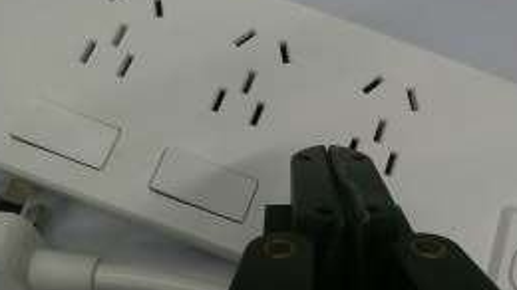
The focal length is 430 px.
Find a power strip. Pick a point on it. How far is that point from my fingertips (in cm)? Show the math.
Where the fingertips would meet: at (337, 203), depth ~ 11.2 cm
Power strip: at (132, 80), depth ~ 13.0 cm
Ahead = object depth - fingertip depth = 13.0 - 11.2 = 1.8 cm
Right of the fingertips ~ -6.1 cm
Down from the fingertips ~ -3.6 cm
Straight-line distance = sqrt(ahead**2 + right**2 + down**2) = sqrt(1.8**2 + (-6.1)**2 + (-3.6)**2) = 7.3 cm
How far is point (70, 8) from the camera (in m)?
0.135
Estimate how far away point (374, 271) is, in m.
0.078
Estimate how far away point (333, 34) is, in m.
0.141
